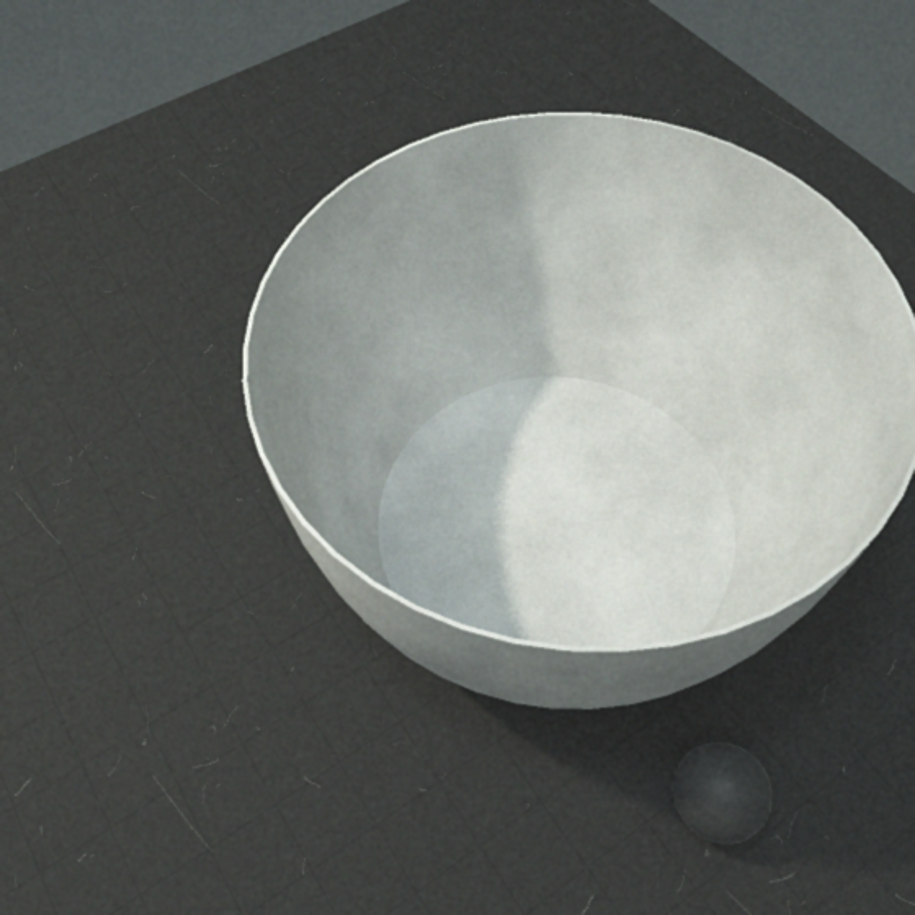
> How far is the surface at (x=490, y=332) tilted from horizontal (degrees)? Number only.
69
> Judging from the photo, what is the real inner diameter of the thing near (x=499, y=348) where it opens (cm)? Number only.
22.9
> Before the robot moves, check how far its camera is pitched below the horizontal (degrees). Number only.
58
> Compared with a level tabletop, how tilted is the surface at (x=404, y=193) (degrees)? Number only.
87
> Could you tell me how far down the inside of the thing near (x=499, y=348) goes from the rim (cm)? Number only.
13.7
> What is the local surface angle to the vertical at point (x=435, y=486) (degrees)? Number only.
90
